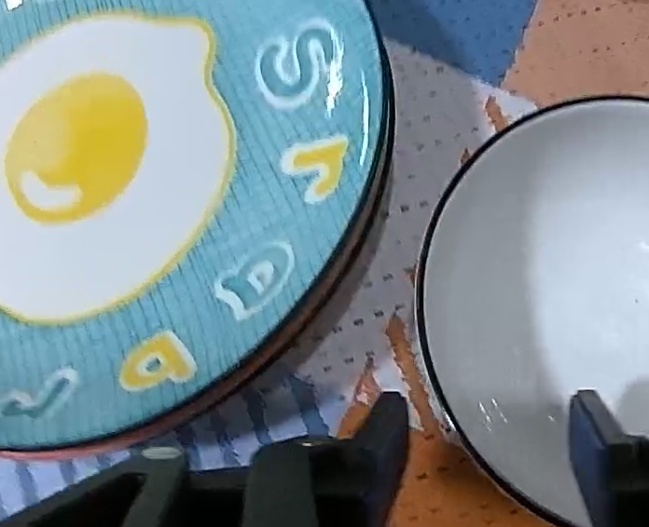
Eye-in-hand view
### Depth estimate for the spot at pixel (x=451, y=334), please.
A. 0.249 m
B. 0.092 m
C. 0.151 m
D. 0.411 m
C. 0.151 m

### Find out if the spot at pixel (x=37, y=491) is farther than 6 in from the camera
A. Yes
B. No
A. Yes

